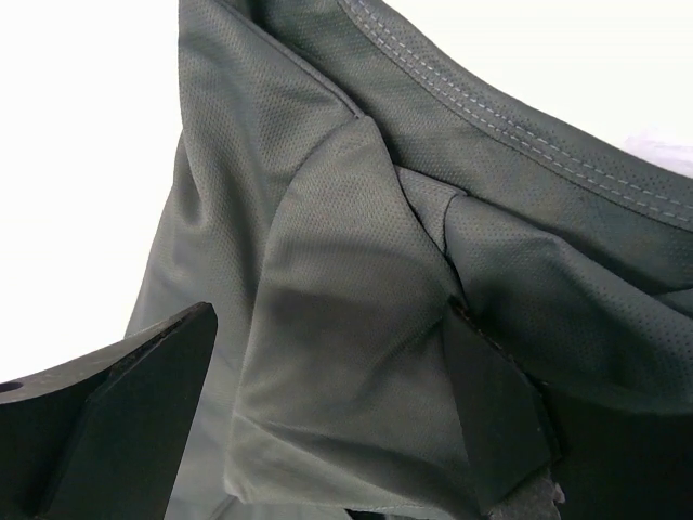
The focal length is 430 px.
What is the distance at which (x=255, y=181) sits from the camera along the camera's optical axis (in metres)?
0.155

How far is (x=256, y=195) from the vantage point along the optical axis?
157 millimetres

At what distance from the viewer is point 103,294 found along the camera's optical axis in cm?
26.1

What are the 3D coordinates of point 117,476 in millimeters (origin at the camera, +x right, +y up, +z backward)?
(-47, -43, -86)

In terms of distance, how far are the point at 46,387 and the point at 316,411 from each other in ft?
0.360

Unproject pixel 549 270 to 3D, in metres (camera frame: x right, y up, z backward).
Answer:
(0.056, -0.001, -0.116)

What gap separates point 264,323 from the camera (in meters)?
0.168

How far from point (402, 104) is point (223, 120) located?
2.42 inches

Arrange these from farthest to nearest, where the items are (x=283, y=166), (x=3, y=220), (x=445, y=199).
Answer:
1. (x=3, y=220)
2. (x=283, y=166)
3. (x=445, y=199)

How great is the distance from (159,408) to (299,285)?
6.7cm

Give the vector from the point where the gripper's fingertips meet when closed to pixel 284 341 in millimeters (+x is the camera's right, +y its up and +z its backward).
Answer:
(-19, -13, -19)

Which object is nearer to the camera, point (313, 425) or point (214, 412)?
point (313, 425)

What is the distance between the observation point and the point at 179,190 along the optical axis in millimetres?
168

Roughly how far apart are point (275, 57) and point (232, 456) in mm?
166

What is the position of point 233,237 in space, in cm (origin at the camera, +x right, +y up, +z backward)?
(-4.3, 1.1, -16.2)

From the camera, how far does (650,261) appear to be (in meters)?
0.116

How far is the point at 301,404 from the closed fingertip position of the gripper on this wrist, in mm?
46

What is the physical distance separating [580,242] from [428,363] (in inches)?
2.47

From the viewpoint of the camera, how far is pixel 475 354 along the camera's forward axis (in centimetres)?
11.4

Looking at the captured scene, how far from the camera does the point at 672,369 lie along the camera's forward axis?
0.106 meters

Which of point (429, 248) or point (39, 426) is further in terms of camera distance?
point (429, 248)

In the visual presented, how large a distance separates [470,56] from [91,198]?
0.218m

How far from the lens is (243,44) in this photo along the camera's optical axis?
0.450ft

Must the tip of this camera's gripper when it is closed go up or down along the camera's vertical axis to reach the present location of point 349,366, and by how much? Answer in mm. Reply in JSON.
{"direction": "down", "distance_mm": 21}

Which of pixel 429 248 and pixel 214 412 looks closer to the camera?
pixel 429 248

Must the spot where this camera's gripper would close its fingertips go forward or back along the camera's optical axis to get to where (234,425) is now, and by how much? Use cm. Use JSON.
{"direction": "forward", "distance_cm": 3.8}

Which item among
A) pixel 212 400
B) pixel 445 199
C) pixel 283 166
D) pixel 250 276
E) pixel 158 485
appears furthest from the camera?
pixel 212 400
